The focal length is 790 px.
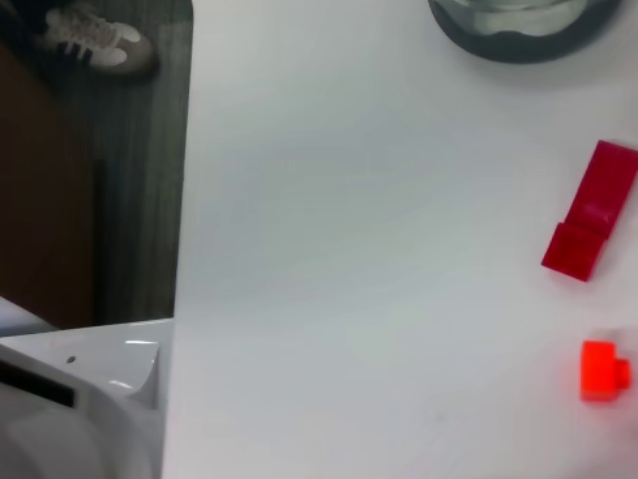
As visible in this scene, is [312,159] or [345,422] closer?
[345,422]

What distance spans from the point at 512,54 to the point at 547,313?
103mm

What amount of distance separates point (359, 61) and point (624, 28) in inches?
4.15

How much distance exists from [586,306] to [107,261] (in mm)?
1155

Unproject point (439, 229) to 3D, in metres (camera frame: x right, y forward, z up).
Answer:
(0.045, 0.299, 0.004)

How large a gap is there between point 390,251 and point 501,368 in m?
0.06

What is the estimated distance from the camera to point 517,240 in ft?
0.95

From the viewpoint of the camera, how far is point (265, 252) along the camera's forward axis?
31.6 centimetres

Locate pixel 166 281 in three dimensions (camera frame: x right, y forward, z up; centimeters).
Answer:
(-24.9, 128.9, -6.8)

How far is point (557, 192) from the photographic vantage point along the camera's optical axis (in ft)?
0.96

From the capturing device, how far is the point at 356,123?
1.073 ft

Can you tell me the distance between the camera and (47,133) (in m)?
1.25

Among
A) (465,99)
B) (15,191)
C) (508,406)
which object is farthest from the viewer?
(15,191)

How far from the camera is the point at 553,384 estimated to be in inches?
10.52

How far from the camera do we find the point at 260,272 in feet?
1.03

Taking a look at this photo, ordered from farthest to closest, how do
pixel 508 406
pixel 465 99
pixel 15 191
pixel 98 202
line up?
pixel 98 202, pixel 15 191, pixel 465 99, pixel 508 406

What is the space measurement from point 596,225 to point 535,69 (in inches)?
2.91

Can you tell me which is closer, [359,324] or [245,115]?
[359,324]

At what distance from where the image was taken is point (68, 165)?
1297 mm

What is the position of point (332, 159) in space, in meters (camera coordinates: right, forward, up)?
(0.005, 0.323, 0.033)

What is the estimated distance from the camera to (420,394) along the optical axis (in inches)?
10.93

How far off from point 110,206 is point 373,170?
3.719 feet
